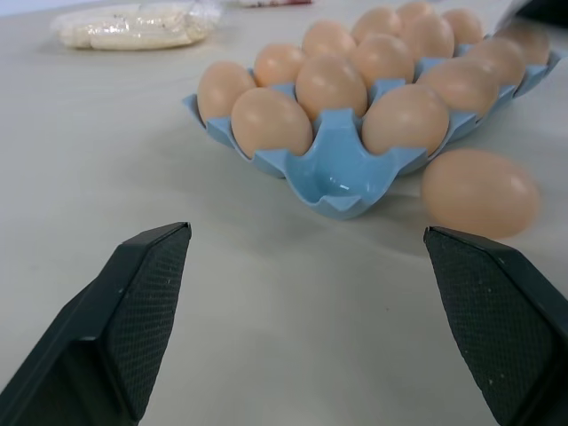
depth at the egg carton at [342, 173]	7.3 inches.
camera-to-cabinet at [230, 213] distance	Cabinet not visible.
depth gap the point at [204, 109] vs the point at [280, 265]	2.1 inches.
